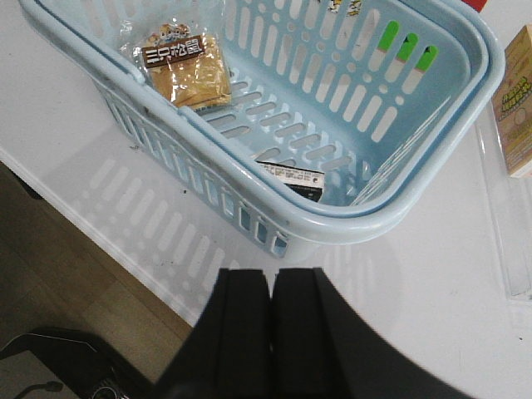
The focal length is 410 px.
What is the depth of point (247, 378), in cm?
7.2
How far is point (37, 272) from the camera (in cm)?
112.8
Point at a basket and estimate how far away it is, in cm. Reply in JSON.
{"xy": [366, 99], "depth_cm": 41.3}
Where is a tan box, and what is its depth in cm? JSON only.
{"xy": [512, 99], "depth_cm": 47.5}
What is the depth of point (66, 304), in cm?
110.0
